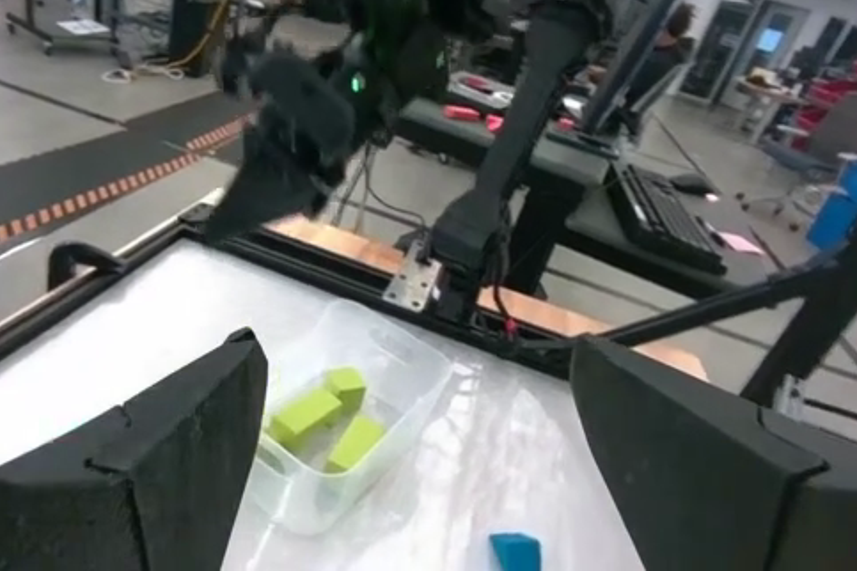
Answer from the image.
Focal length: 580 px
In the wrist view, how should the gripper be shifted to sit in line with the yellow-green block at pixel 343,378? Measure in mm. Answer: 37 millimeters left / 233 millimeters down.
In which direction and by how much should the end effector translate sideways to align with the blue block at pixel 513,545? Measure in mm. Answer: 100 millimeters right.
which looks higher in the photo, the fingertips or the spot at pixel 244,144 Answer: The spot at pixel 244,144.
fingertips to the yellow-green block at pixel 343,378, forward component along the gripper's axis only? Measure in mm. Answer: 367 millimeters.
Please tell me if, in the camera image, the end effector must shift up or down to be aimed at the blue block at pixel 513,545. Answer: Down.
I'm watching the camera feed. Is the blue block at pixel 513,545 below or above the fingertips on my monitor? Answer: Below.
